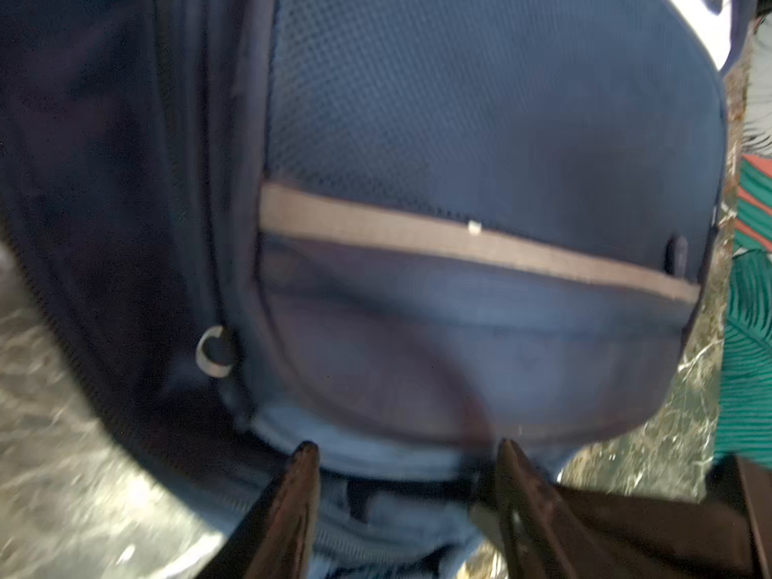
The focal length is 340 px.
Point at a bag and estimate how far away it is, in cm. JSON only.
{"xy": [354, 192], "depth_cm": 8.4}
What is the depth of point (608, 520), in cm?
10.9
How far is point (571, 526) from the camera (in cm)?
6.4
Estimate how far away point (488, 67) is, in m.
0.096
